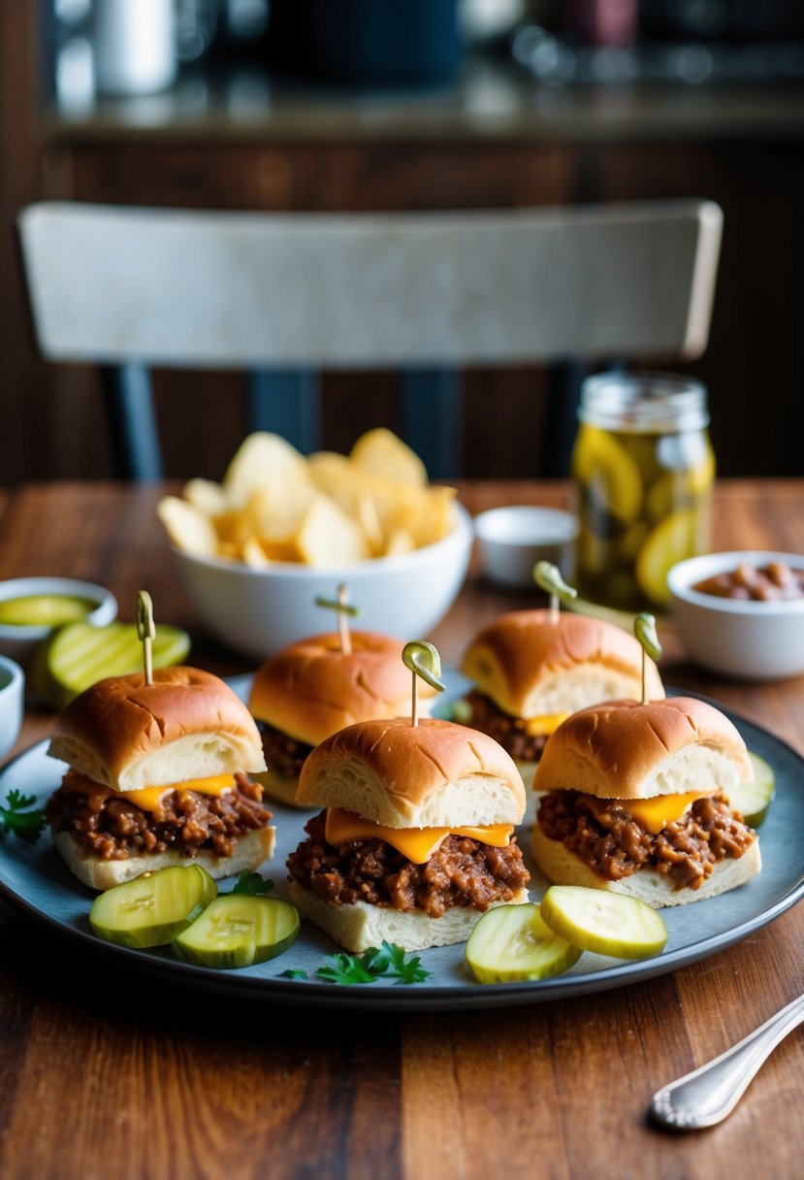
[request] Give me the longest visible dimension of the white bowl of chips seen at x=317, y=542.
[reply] It measures roughly 5.3 inches.
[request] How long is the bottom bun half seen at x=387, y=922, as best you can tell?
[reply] 3.1 inches.
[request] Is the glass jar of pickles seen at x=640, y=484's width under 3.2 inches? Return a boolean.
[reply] true
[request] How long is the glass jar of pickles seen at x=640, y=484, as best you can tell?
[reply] It's 4.4 inches long.
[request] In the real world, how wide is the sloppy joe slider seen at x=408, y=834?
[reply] Maybe 3.2 inches.
